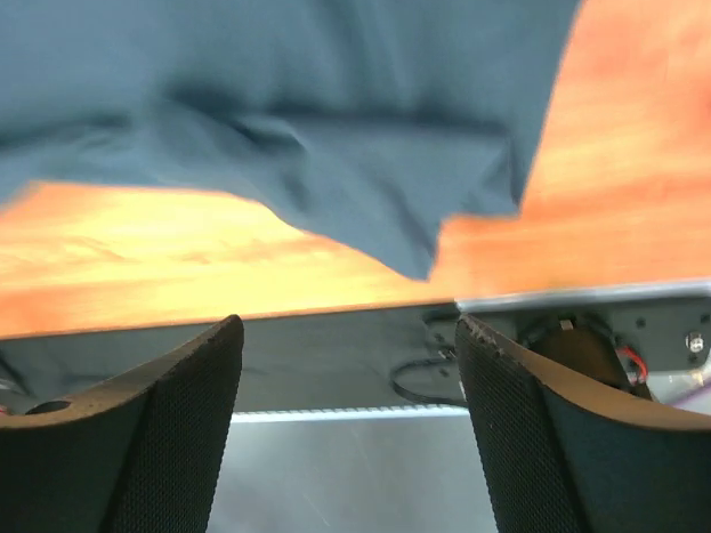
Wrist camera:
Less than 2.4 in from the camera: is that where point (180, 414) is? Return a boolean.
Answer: false
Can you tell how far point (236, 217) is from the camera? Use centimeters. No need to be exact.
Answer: about 31 cm
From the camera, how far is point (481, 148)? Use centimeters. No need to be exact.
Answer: about 25 cm
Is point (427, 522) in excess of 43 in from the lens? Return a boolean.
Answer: false
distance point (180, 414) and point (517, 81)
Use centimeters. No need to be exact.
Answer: about 23 cm
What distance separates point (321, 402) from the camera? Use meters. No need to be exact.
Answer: about 0.42 m
